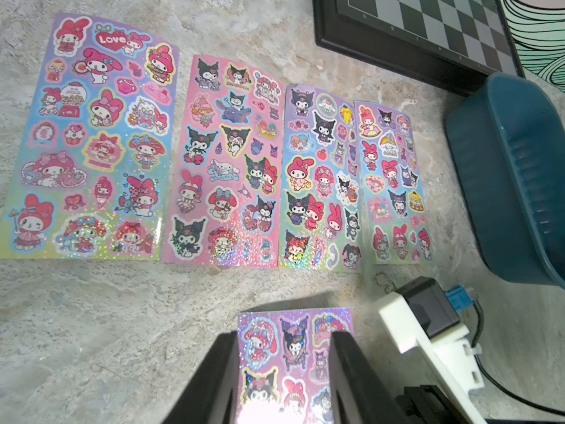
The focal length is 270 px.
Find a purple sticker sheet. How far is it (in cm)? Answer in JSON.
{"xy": [83, 206], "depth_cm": 17.2}
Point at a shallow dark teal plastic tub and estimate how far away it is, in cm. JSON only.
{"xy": [563, 240], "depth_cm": 36.1}
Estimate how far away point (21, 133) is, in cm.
17.4
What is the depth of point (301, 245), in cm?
23.0
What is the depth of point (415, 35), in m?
0.320
